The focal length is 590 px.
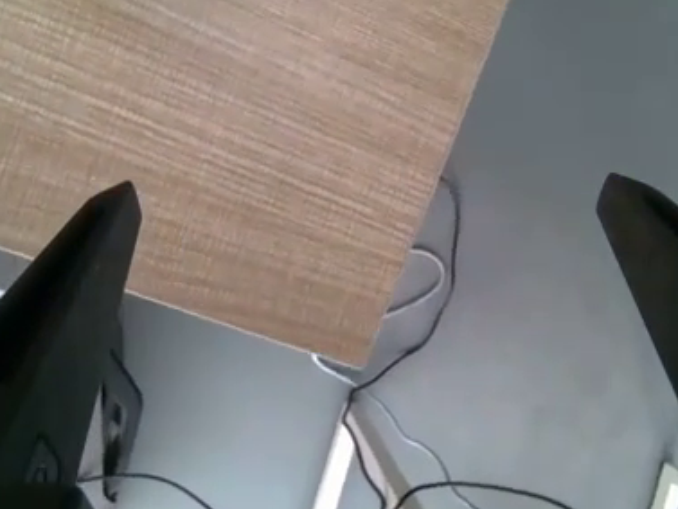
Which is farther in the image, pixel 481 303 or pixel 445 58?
pixel 481 303

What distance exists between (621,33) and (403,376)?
0.797 metres

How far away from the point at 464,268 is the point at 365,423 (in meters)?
0.350

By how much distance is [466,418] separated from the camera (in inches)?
47.40

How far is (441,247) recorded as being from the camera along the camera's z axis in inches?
44.88

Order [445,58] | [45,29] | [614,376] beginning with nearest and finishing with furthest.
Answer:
[45,29] → [445,58] → [614,376]

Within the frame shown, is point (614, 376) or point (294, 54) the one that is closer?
point (294, 54)

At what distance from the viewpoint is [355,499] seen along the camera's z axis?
115.4 cm

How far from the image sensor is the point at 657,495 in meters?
1.327

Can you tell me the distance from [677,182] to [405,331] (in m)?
0.632

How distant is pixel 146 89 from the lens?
0.861 feet

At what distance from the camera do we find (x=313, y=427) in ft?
3.686

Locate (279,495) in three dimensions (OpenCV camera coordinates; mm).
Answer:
(-112, 452, 1121)

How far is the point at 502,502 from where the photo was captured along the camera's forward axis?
124.3 cm

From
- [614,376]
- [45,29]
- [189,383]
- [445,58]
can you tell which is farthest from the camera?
[614,376]

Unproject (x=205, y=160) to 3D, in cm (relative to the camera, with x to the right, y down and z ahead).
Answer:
(-6.3, -4.4, 27.3)

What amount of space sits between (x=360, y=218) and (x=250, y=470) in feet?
3.052

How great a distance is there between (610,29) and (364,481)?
1000 millimetres

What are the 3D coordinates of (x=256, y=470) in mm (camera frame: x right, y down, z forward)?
(-155, 400, 1107)

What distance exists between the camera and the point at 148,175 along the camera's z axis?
10.54 inches

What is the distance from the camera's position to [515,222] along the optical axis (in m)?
1.161

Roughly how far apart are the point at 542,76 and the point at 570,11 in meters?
0.137
